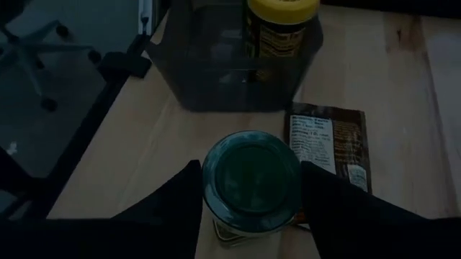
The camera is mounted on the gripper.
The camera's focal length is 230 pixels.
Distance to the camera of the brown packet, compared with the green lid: farther.
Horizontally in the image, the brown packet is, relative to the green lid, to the right.
